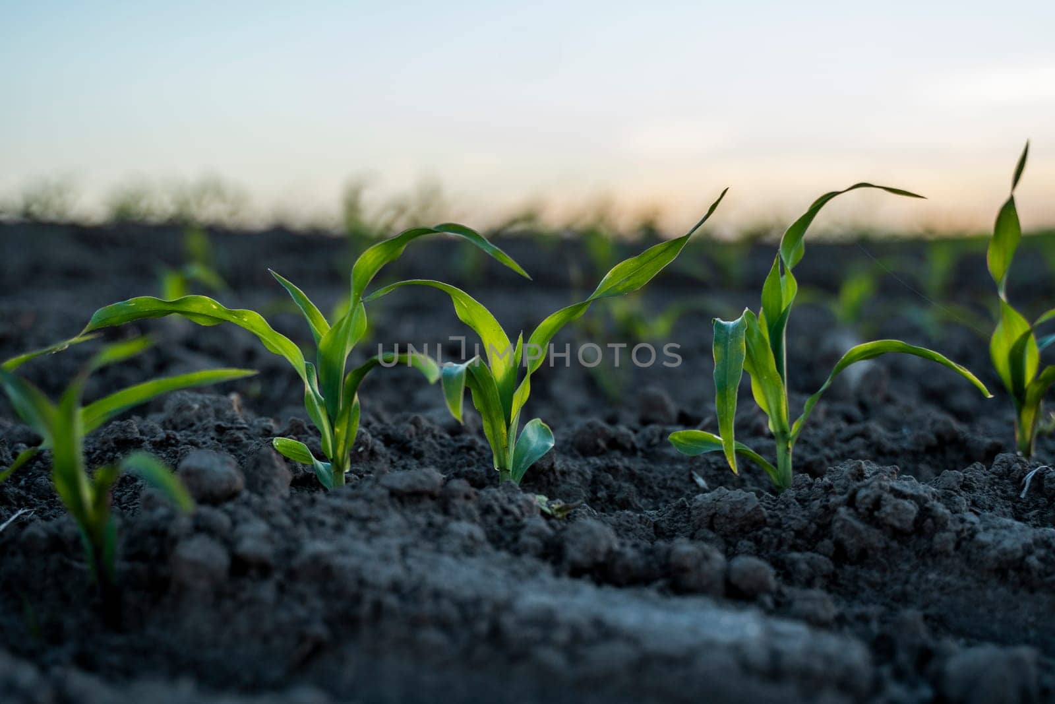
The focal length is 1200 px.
Guess how far the young corn sprout at [328, 343] is from the lens. (in inches) A rough figure will do.
22 inches
Check: pixel [124, 547] nearer than 14 inches to camera?
nope
How far is the green leaf at [200, 317] from me, looking through this camera in inches? A rough figure will do.
23 inches
Roughly how far is the young corn sprout at [328, 343] from the green leaf at [200, 317] in the actual scene in inches? A rough figure will do.
3 inches
Please verify whether the lens is less than 15 inches from pixel [120, 587].
nope
Less than 35 inches from the camera: is that where pixel [764, 539] is?
yep
